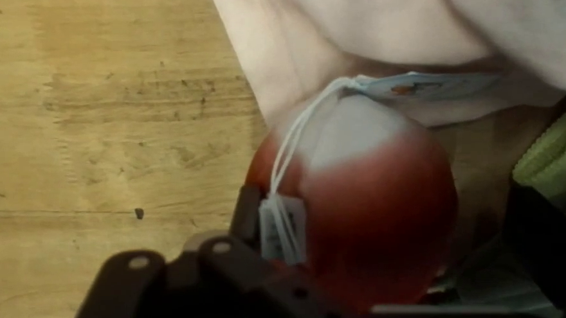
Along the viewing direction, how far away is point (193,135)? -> 22.5 centimetres.
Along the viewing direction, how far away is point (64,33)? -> 21.6 centimetres.
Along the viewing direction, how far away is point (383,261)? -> 15.7 centimetres.
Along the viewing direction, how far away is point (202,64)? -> 21.0 centimetres.
